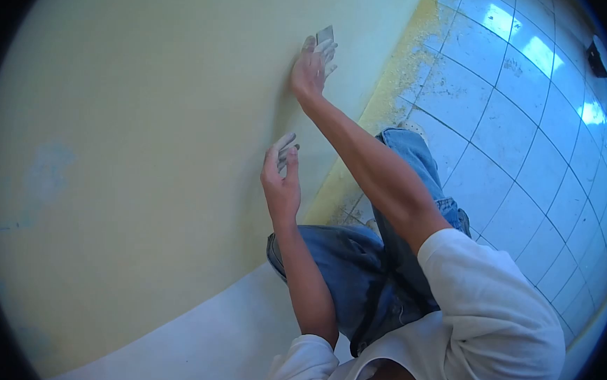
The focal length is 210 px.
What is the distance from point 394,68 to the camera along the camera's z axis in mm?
789

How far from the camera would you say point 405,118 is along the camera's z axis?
0.821 metres

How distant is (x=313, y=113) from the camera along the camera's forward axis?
1.187 ft

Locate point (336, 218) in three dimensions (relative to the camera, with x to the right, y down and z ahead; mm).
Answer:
(168, 145, 1064)

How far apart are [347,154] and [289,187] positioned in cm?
11.5

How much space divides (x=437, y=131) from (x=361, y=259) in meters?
0.653

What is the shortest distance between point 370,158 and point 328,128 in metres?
0.097

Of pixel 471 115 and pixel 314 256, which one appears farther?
pixel 471 115

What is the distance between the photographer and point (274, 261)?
0.450 m

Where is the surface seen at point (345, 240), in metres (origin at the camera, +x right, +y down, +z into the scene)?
(0.100, 0.120, 0.494)

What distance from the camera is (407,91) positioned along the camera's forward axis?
2.598ft

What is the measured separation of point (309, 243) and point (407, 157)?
10.64 inches

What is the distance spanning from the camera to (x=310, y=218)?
1137 mm

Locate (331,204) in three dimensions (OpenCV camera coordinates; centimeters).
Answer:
(13.9, 7.0, 106.3)

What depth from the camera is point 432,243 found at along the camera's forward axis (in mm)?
206

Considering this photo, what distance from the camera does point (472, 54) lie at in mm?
576

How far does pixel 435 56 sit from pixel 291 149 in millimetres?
851

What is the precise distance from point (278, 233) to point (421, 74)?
0.884m

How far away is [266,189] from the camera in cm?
38.2
